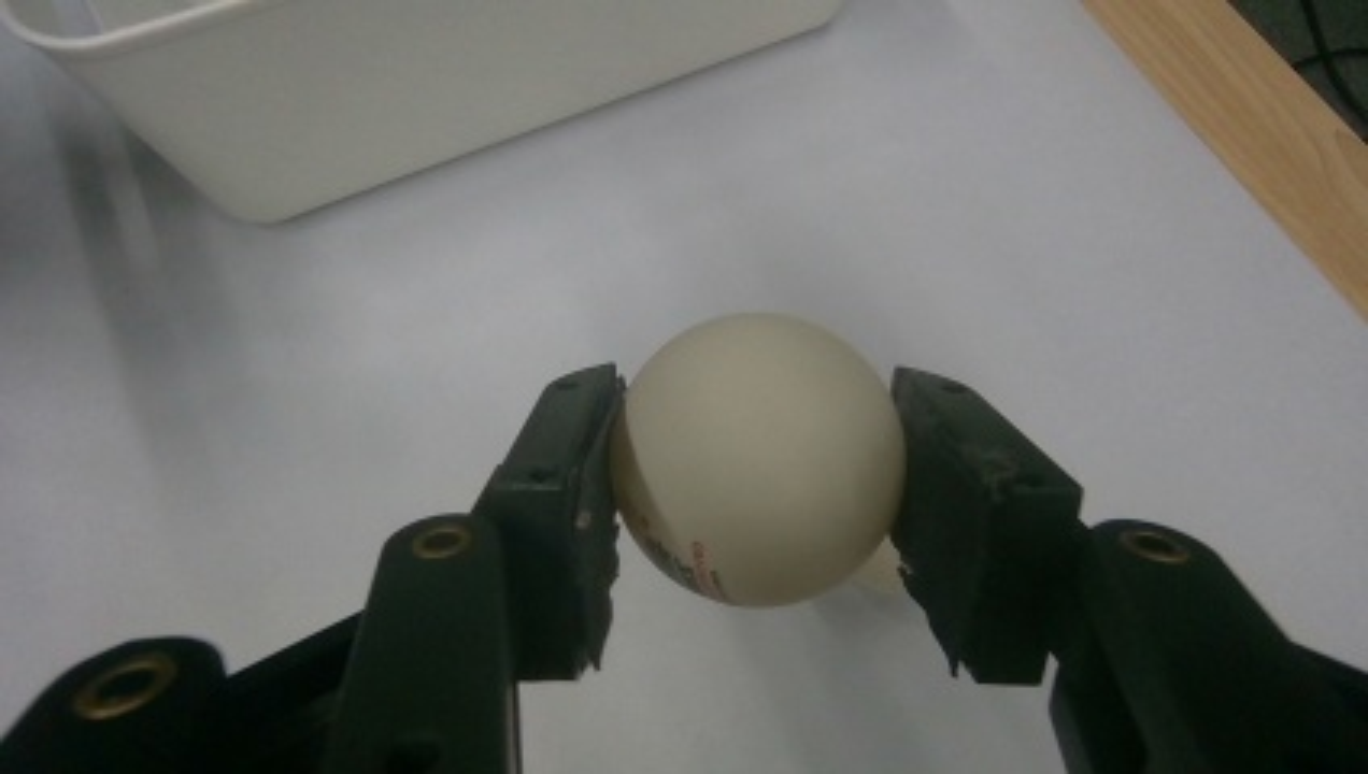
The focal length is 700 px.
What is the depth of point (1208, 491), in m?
0.25
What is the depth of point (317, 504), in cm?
22.9
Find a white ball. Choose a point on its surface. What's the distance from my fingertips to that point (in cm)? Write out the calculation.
Where the fingertips would meet: at (738, 426), depth ≈ 11.2 cm
White ball: at (756, 433), depth ≈ 7.2 cm
Ahead = object depth − fingertip depth = 7.2 − 11.2 = -4.0 cm
Right of the fingertips ≈ -0.1 cm
Down from the fingertips ≈ -0.2 cm
Distance = √(ahead² + right² + down²) = √((-4.0)² + (-0.1)² + (-0.2)²) = 4.0 cm
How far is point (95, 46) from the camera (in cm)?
17.0
